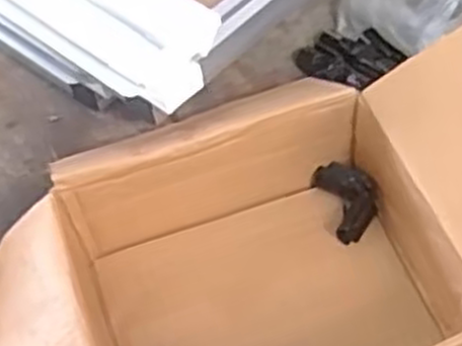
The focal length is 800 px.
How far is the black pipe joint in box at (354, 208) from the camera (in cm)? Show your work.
Edge pixels: (320, 165), (357, 242)
True span ≈ 9.1 cm
Span in pixels = √((357 − 320)² + (242 − 165)²) = 85 px
Depth = focal length × true span ÷ span in pixels = 800 × 9.1 ÷ 85 = 85.6 cm
